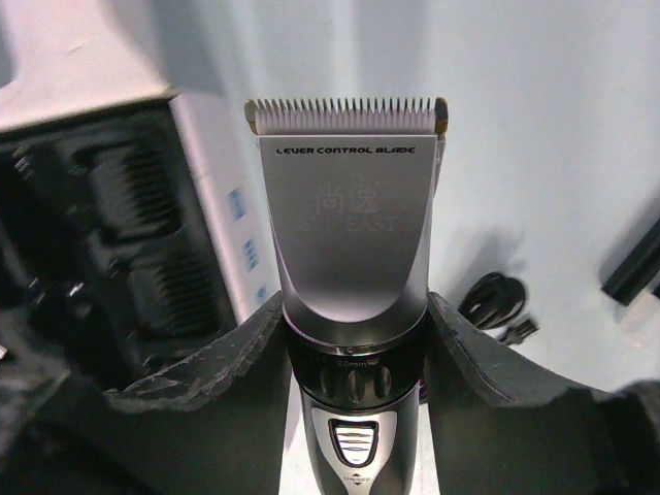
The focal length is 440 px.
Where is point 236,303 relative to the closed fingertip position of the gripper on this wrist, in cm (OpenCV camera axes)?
(-5.9, 1.2, 9.0)

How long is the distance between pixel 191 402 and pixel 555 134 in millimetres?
251

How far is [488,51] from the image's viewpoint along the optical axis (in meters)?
0.239

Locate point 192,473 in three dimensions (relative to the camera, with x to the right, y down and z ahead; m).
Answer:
(-0.019, 0.032, 0.064)

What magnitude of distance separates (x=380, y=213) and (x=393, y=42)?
0.595ft

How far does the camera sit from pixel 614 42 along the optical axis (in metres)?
0.228

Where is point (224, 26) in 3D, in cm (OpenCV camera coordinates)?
(-6.0, -12.6, 25.6)

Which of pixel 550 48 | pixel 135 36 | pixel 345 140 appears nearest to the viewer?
pixel 345 140

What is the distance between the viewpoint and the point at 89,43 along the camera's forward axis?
0.698 feet

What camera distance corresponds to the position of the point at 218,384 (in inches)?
2.95

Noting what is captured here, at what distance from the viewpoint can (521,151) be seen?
0.822 ft

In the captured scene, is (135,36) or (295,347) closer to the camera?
(295,347)

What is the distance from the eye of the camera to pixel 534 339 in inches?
11.12

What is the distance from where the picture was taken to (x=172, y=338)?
262 millimetres

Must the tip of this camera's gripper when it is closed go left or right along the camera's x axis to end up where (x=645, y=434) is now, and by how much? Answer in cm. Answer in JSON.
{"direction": "right", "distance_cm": 1.9}

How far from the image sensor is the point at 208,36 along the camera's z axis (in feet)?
0.848

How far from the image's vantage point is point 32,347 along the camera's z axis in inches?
10.91

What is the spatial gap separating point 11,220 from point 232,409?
9.46 inches

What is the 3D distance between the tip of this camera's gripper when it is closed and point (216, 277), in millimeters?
115

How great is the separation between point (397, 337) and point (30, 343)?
0.258 meters

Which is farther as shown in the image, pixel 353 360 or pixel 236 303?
pixel 236 303

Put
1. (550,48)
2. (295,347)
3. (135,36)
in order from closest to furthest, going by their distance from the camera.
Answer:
(295,347) < (135,36) < (550,48)

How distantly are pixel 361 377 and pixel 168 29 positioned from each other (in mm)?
237

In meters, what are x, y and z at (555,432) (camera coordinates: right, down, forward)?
(0.026, 0.022, 0.049)

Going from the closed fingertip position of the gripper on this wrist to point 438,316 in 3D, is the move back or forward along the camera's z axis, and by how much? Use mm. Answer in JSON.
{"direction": "back", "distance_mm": 31}

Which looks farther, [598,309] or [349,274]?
[598,309]

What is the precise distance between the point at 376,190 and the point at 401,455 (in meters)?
0.087
